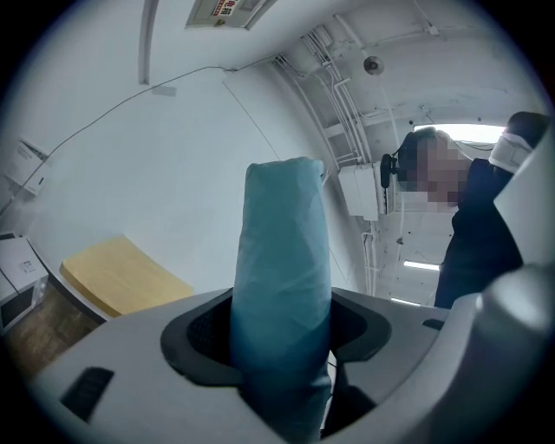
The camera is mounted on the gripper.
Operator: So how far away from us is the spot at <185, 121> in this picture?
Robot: Roughly 70 centimetres
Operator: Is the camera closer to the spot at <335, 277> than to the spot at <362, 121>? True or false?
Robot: False
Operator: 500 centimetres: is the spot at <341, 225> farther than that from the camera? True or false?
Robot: False
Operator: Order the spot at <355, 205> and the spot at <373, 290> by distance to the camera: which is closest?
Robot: The spot at <355, 205>
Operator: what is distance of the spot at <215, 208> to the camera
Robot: Roughly 93 centimetres
